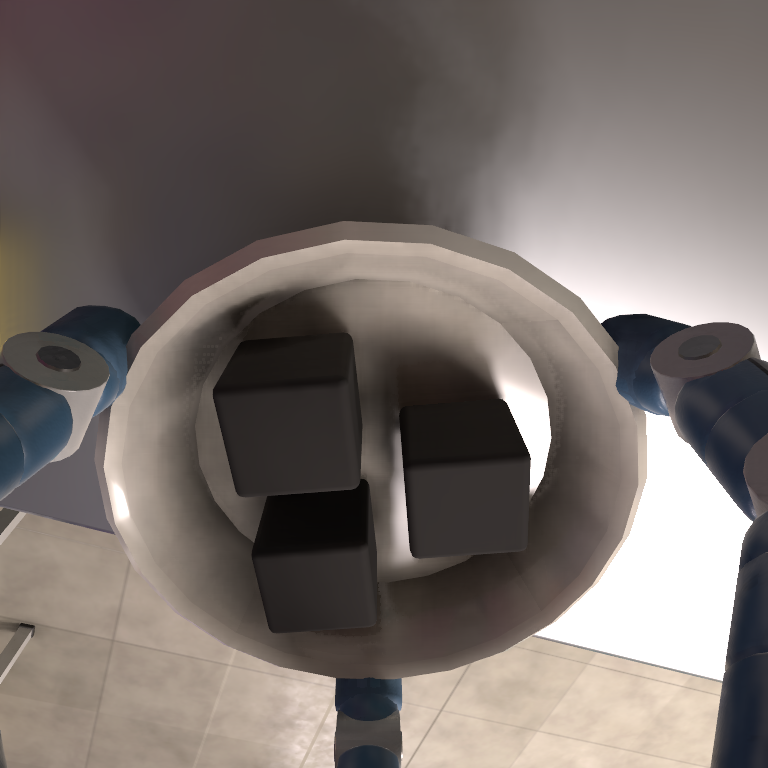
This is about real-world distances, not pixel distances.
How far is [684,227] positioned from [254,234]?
0.424 ft

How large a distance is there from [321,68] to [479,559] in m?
0.139

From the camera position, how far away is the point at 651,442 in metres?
0.203

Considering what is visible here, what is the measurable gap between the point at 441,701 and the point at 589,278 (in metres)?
1.696

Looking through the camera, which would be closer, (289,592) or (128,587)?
(289,592)

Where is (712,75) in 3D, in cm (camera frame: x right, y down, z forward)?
(8.9, -8.3, 15.2)

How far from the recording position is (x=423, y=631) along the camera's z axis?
0.152m

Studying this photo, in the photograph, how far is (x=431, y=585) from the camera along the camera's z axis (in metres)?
0.158

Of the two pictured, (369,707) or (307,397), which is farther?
(369,707)

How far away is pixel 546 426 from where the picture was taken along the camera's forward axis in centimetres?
13.9

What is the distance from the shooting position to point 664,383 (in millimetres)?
97

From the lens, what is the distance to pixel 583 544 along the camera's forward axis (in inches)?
5.30

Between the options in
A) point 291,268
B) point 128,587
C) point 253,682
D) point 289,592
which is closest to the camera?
point 291,268

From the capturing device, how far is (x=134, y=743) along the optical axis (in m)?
1.644

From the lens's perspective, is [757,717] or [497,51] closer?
[757,717]

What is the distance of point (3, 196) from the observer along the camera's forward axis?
16.2cm

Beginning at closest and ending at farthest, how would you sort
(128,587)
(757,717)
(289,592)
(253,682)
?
(757,717) → (289,592) → (128,587) → (253,682)

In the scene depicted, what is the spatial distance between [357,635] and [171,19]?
168 mm

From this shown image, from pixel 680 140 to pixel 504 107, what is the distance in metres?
0.051

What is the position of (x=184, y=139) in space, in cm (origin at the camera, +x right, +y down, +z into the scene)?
(-5.5, -6.8, 15.6)

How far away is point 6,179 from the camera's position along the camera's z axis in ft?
0.523

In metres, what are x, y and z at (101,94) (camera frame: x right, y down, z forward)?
(-0.076, -0.077, 0.151)
